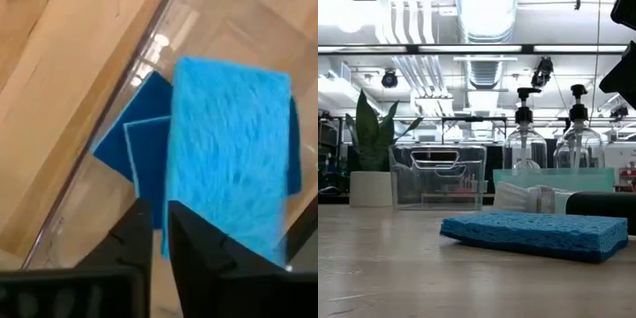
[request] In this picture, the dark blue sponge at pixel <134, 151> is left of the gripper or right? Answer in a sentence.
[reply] Relative to the gripper, the dark blue sponge at pixel <134, 151> is on the left.
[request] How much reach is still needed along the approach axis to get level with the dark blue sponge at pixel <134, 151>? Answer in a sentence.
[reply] The axial distance from the jaws to the dark blue sponge at pixel <134, 151> is 2.3 in.
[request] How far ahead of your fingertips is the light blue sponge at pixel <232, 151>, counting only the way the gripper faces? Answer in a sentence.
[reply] Only counting the approach direction, the light blue sponge at pixel <232, 151> is forward of the fingertip plane by 1.5 in.
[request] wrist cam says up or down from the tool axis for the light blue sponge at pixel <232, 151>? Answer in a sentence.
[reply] The gripper, to aim squarely at the light blue sponge at pixel <232, 151>, must move in the image up.
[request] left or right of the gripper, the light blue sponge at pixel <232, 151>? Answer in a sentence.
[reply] For alignment with the light blue sponge at pixel <232, 151>, the direction of travel is right.
